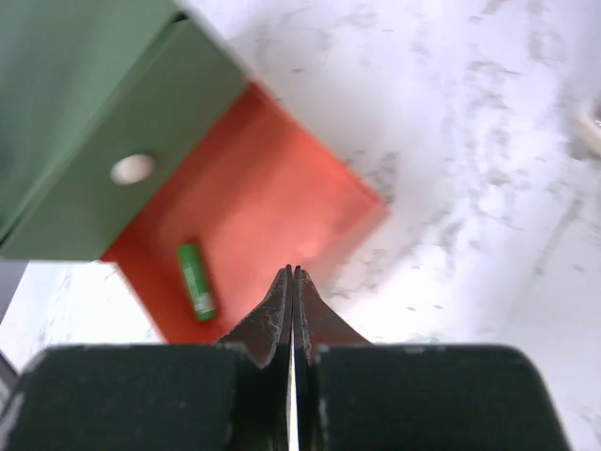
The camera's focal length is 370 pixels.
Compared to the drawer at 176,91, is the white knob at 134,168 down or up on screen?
down
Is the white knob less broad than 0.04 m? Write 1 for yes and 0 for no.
1
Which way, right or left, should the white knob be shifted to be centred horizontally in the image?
right
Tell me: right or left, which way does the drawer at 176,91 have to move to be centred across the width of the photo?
right
